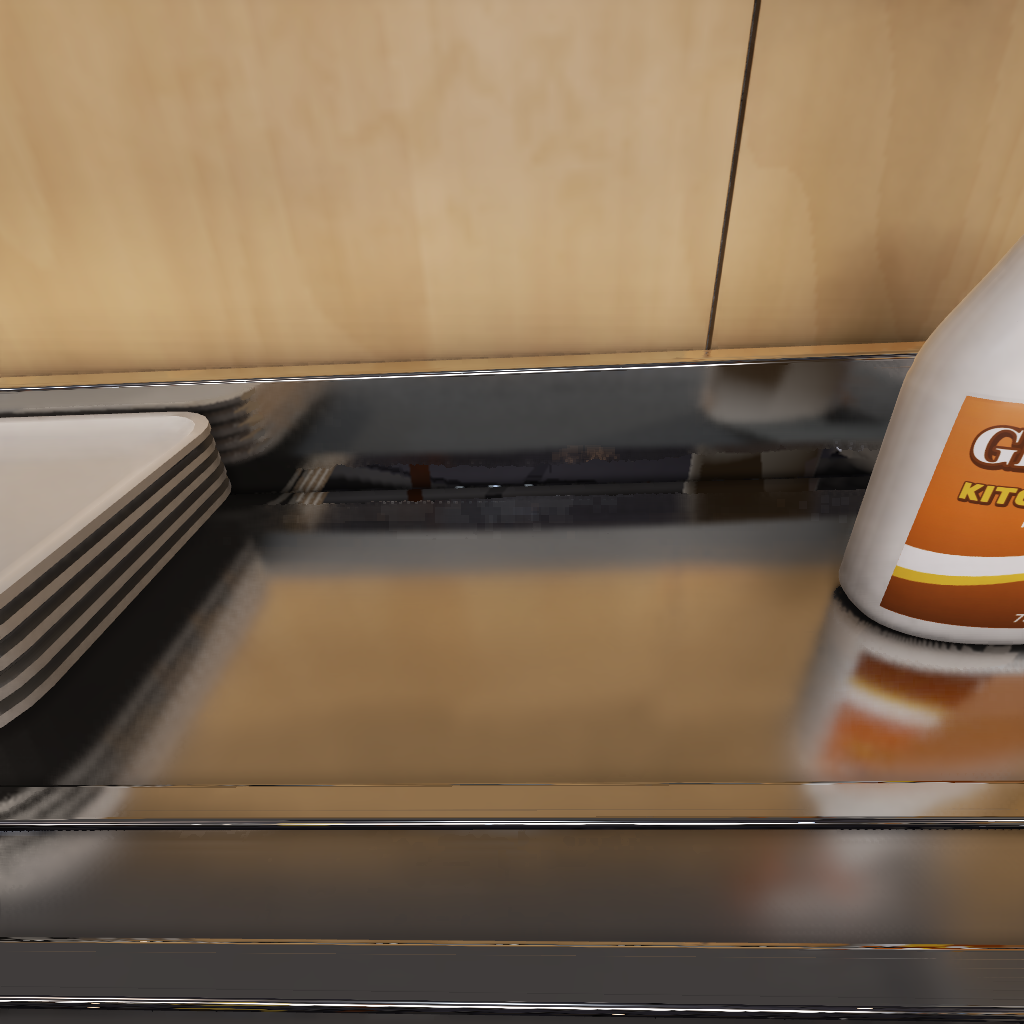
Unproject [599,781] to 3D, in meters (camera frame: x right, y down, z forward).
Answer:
(0.028, 0.086, 0.173)

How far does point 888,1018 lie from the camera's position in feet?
0.40

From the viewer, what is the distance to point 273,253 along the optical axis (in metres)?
0.29

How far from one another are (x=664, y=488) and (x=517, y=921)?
0.24 metres

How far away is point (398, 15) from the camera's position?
24.2cm

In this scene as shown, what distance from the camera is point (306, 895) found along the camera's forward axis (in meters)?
0.15

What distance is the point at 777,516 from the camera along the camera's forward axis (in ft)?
0.98

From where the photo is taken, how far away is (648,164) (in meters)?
0.27

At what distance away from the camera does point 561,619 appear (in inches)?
9.32

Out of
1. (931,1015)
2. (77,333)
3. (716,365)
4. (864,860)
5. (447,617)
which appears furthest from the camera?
(77,333)

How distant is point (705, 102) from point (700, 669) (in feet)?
0.85

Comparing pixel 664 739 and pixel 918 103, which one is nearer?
pixel 664 739

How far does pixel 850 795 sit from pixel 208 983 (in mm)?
180

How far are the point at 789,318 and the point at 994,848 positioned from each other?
0.26 meters

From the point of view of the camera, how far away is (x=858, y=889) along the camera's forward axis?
145 mm

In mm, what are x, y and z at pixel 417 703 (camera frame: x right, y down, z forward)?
(-35, 71, 202)

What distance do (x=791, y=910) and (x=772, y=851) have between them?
0.048ft

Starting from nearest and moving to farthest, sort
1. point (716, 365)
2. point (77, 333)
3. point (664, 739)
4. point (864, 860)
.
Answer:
1. point (864, 860)
2. point (664, 739)
3. point (716, 365)
4. point (77, 333)

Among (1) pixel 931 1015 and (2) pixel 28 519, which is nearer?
(1) pixel 931 1015

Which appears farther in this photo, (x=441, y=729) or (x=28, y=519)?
(x=28, y=519)

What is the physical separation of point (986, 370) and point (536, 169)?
0.697 ft

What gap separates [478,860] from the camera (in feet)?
0.51

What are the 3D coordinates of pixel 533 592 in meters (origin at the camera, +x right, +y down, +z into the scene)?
(0.010, 0.037, 0.253)
